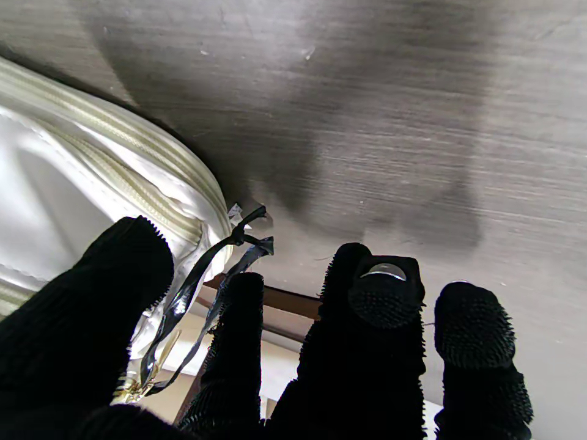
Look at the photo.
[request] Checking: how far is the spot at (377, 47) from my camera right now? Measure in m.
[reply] That's 0.069 m.
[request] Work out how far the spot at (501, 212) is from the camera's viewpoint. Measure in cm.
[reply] The depth is 9.4 cm.
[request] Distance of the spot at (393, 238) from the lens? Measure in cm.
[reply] 12.8 cm, roughly.
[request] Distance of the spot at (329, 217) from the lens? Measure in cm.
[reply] Roughly 13.4 cm from the viewpoint.
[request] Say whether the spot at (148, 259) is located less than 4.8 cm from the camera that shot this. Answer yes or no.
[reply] no
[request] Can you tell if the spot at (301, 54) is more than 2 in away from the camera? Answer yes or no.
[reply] yes
